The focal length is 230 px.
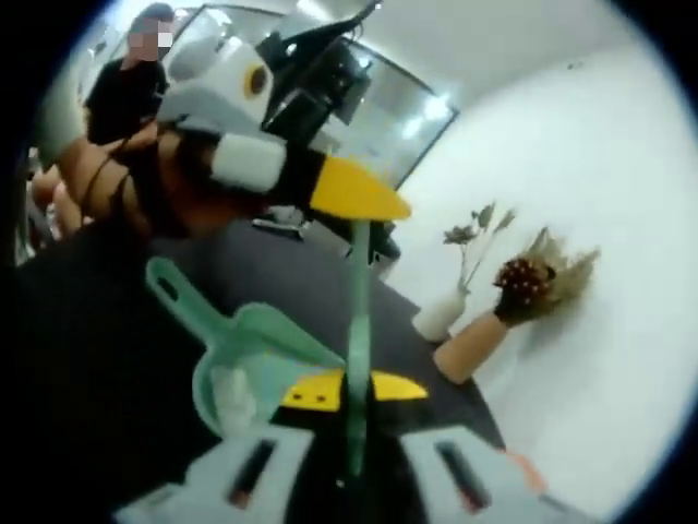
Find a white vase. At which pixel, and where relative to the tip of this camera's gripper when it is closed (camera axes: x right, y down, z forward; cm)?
(438, 318), offset (15.6, 5.9, 32.0)

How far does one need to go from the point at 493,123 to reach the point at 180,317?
169.5cm

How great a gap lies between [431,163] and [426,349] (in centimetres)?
186.6

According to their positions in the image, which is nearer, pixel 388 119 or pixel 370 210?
pixel 370 210

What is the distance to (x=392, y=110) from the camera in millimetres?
2040

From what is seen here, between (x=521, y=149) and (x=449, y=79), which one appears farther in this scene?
(x=449, y=79)

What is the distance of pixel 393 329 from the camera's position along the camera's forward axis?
0.399 m

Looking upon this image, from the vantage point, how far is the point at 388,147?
2174mm

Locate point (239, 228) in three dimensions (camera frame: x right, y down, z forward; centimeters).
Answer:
(-19.4, -5.6, 33.5)

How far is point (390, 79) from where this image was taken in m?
1.903

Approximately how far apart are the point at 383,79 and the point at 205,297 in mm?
2713

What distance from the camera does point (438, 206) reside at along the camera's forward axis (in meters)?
1.205

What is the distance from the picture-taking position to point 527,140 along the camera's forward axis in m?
0.693

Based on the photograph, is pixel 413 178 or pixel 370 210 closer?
pixel 370 210

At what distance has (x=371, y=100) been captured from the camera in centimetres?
201.3

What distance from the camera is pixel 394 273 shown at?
1235 millimetres

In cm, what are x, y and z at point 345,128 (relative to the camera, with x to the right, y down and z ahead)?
(-14.3, -142.8, 212.6)

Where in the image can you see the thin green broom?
[356, 329]

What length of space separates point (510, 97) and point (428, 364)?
178.3 cm

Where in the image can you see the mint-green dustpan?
(242,365)
